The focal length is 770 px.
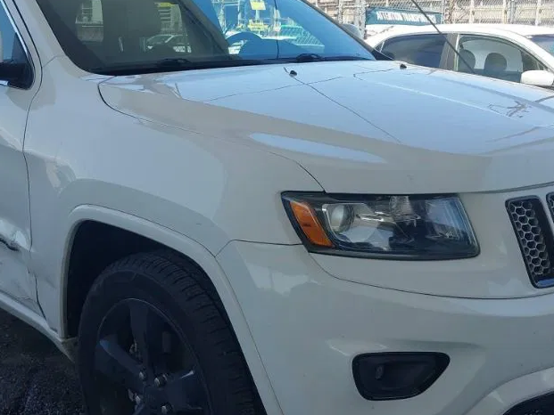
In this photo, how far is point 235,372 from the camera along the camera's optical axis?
6.35 ft

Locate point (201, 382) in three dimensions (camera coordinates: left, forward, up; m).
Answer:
(0.20, 2.03, -0.46)

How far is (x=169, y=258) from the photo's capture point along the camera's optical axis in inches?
83.0

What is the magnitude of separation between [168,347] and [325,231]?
65 centimetres

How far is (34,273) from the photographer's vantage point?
2.64 metres

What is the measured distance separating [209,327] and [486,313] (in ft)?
2.19

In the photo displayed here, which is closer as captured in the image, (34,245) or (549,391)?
(549,391)

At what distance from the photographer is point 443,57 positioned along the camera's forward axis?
728 centimetres

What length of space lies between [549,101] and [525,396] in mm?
1110

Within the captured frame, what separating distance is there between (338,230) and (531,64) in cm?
587

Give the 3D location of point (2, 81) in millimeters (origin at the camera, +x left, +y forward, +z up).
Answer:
(1002, 2765, 460)

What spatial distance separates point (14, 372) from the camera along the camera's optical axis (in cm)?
344

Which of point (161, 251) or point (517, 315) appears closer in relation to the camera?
point (517, 315)

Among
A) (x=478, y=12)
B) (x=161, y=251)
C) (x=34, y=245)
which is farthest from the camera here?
(x=478, y=12)

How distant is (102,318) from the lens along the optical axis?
234 centimetres

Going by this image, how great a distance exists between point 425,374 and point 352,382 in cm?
18

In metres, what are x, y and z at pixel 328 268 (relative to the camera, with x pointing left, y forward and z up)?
(-0.12, 1.81, -0.14)

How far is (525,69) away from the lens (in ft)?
23.6

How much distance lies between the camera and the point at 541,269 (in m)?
1.95

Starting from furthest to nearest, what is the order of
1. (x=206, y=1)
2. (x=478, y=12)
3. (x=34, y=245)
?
1. (x=478, y=12)
2. (x=206, y=1)
3. (x=34, y=245)

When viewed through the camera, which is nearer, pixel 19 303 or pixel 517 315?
pixel 517 315

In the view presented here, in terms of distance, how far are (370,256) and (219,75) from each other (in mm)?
1059

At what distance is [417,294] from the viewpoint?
180 cm
